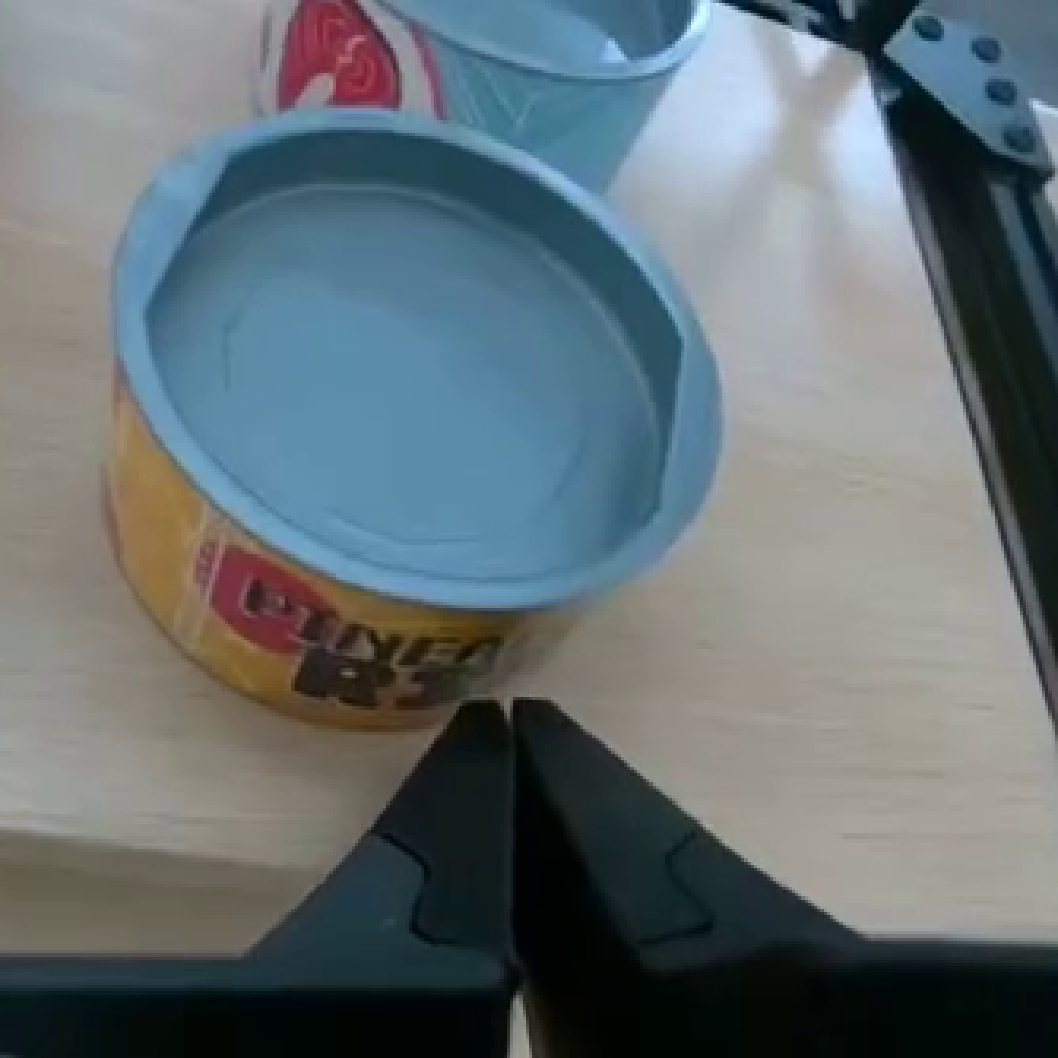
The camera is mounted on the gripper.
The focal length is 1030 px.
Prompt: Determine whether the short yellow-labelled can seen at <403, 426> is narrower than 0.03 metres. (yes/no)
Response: No.

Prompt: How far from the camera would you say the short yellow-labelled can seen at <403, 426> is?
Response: 10.8 centimetres.

